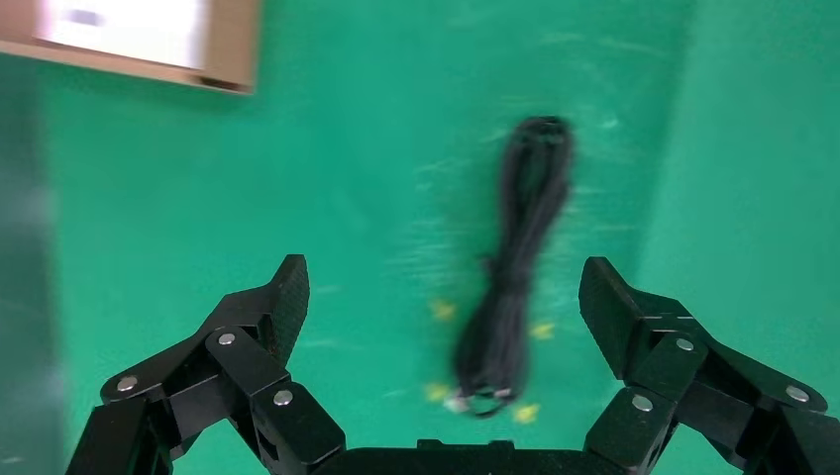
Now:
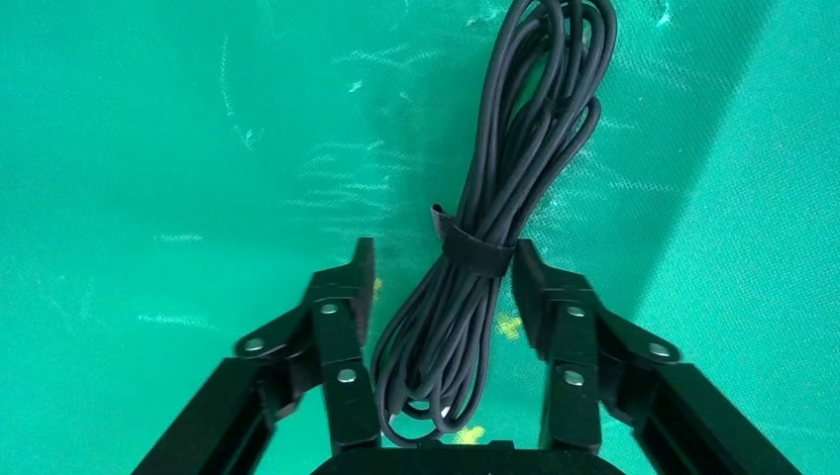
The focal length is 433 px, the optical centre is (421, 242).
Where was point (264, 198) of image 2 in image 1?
[372, 258]
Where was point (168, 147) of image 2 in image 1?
[314, 233]
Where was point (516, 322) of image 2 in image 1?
[549, 326]
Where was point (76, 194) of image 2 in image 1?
[260, 266]
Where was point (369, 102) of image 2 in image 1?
[432, 194]
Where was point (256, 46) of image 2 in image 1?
[363, 169]
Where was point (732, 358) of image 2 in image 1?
hidden
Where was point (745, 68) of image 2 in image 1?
[667, 148]
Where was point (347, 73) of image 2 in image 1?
[417, 179]
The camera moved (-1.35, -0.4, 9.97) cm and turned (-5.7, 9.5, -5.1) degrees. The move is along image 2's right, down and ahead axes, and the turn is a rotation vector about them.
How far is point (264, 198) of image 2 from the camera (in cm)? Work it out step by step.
In image 1: (372, 258)
Lens distortion: small
Without the rotation = (372, 258) rotated by (5.7, -9.5, 5.1) degrees = (298, 207)
Shift in x = 298 − 264 = 34 px
Pixels from centre = 298 − 421 = -123 px
Depth = (focal length × move right − pixels from centre × move ahead) ÷ shift = (433 × (-1.35) − (-123) × 9.97) ÷ 34 = (-584.55 − (-1226.31)) ÷ 34 = 641.76 ÷ 34 = 18.9 cm
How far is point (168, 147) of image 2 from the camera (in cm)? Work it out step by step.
In image 1: (314, 233)
Lens distortion: small
Without the rotation = (314, 233) rotated by (5.7, -9.5, 5.1) degrees = (236, 174)
Shift in x = 236 − 168 = 68 px
Pixels from centre = 236 − 421 = -185 px
Depth = (focal length × move right − pixels from centre × move ahead) ÷ shift = (433 × (-1.35) − (-185) × 9.97) ÷ 68 = (-584.55 − (-1844.45)) ÷ 68 = 1259.9 ÷ 68 = 18.5 cm
